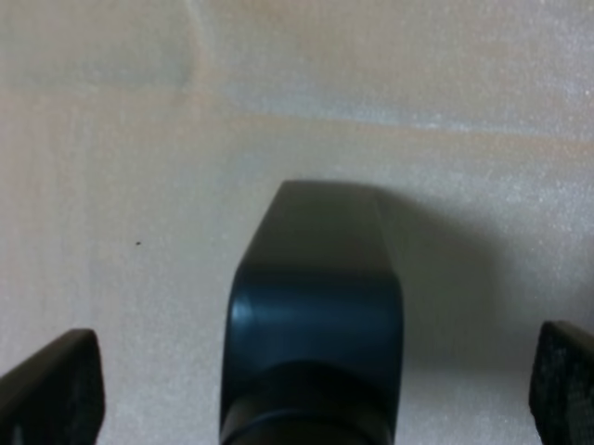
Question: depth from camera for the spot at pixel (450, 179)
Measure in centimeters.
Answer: 19.7 centimeters

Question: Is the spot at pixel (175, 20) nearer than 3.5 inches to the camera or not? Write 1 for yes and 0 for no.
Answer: 0

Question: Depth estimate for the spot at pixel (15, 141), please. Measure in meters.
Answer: 0.203 meters

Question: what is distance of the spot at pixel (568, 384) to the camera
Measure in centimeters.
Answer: 10.0 centimeters

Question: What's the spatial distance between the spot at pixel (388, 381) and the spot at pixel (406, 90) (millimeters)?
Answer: 113 millimeters

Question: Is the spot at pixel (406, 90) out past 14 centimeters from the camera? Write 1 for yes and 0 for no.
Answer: 1

